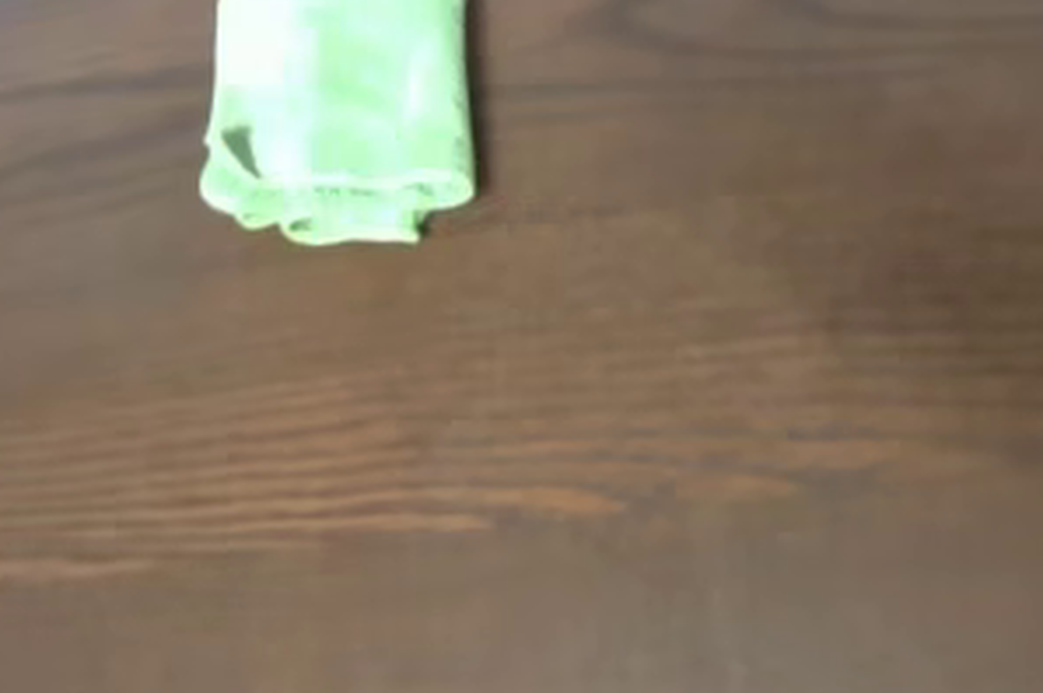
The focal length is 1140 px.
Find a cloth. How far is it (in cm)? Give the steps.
Location: (337, 110)
Opposite edges: (215, 101), (467, 93)
Span in the image = √((467 − 215)² + (101 − 93)²) = 252 px
Real span ≈ 12.3 cm
Distance from the camera = focal length × real span ÷ span in the image = 1140 × 12.3 ÷ 252 = 55.6 cm
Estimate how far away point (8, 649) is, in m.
0.516
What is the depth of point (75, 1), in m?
0.646
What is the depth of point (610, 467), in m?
0.495
